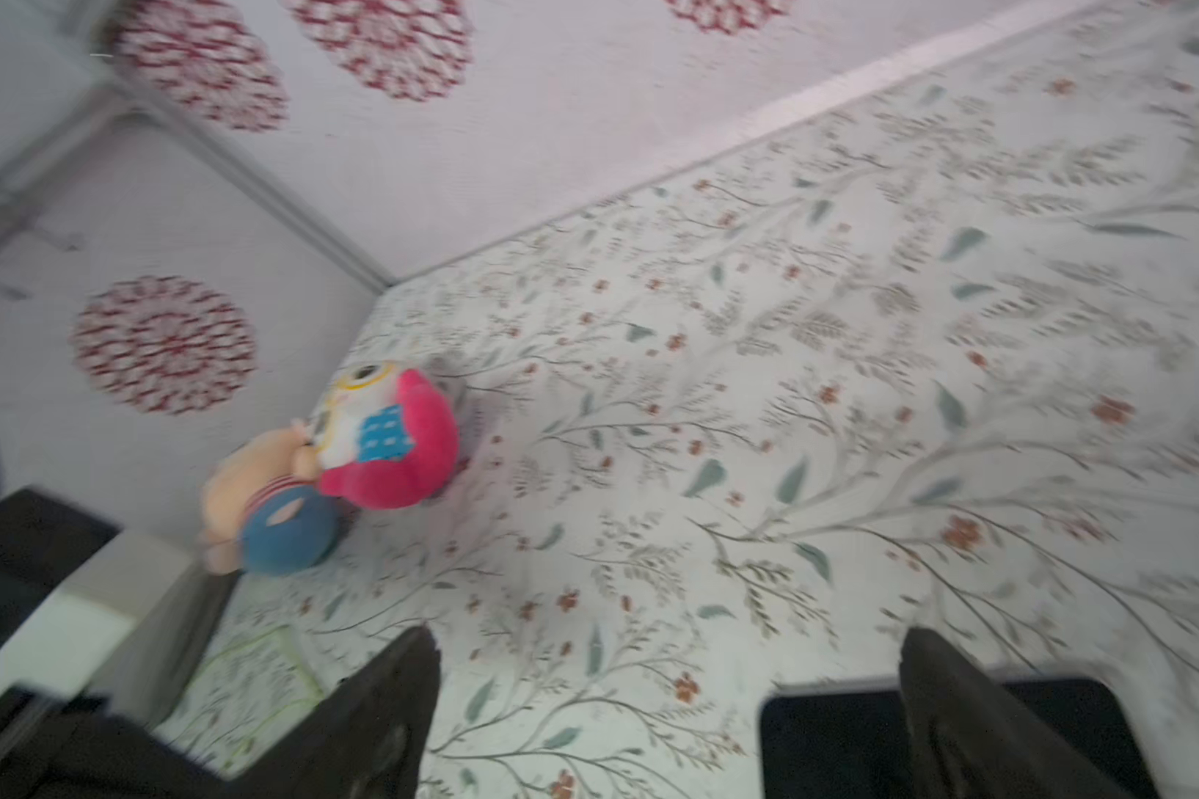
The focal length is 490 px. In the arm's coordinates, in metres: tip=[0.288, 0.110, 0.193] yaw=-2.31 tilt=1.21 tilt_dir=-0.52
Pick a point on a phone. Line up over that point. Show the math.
Phone: pixel (836, 755)
Where the gripper would land: (882, 748)
Error right in the picture ≈ -0.021 m
Error up in the picture ≈ -0.001 m
Picture right, in the arm's axes = (cos(yaw), sin(yaw)) = (cos(-2.31), sin(-2.31)) = (-0.674, -0.739)
Picture up, in the arm's axes = (-sin(yaw), cos(yaw)) = (0.739, -0.674)
Move = error right × picture right + error up × picture up = -0.021 × (-0.674, -0.739) + (-0.001) × (0.739, -0.674) = (0.013, 0.016) m
New position = tip + move = (0.288, 0.110) + (0.013, 0.016) = (0.301, 0.126) m
Distance to move = √(0.013² + 0.016²) = 0.021 m
Lined up before the move (within 0.02 m)? 0.021 ≥ 0.02, so no
